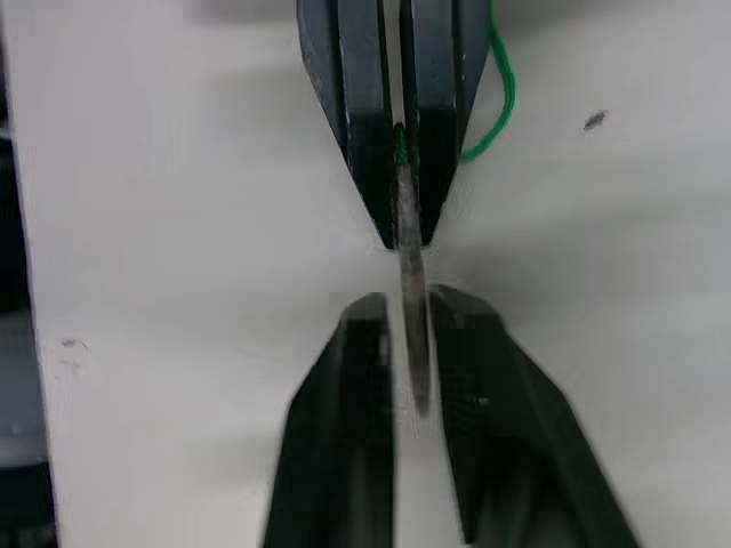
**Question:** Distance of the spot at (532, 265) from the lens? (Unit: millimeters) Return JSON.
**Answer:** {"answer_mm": 121}

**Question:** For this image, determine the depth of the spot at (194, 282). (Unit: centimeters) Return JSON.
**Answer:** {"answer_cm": 12.7}

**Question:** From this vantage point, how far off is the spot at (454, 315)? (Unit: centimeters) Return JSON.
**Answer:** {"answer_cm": 8.0}

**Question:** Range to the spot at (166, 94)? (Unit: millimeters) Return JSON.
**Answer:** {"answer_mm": 131}

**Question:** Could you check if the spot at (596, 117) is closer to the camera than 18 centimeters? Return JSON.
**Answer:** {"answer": true}

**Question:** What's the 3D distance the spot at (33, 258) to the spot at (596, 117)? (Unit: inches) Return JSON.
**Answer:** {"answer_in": 6.6}

